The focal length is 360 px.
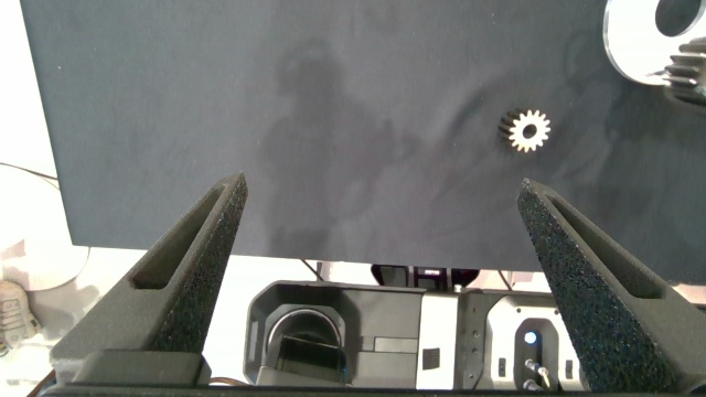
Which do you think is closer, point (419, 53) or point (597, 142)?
point (419, 53)

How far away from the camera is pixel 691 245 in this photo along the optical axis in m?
0.446

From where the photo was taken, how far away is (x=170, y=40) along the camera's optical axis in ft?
1.057

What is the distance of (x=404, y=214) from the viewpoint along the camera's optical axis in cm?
40.3

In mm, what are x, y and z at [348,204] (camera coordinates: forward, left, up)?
(394, 5, -7)

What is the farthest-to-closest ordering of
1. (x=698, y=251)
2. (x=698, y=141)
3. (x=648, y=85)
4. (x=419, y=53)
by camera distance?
(x=698, y=251) → (x=698, y=141) → (x=648, y=85) → (x=419, y=53)

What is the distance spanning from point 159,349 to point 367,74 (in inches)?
12.63

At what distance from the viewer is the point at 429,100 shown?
36.0 cm

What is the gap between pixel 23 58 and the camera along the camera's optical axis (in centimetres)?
33.9

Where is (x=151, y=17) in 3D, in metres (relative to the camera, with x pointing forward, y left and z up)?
(0.314, 0.178, 0.160)

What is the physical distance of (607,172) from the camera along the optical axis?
0.403 meters

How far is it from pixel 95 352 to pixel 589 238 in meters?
0.115

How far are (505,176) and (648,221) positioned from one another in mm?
199

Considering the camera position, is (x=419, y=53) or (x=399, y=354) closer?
(x=419, y=53)

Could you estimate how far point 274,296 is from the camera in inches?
18.32

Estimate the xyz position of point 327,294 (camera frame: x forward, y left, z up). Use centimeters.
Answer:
(47.1, 3.4, -12.8)

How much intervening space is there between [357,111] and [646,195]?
0.357 meters

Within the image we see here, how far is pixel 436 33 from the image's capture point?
0.338 meters

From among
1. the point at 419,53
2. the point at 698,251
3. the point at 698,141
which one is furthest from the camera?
the point at 698,251

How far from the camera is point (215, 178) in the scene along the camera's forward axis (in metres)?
0.371

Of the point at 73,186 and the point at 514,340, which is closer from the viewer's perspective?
the point at 73,186

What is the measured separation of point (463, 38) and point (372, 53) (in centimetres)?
8.9

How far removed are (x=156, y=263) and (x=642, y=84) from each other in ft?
1.543
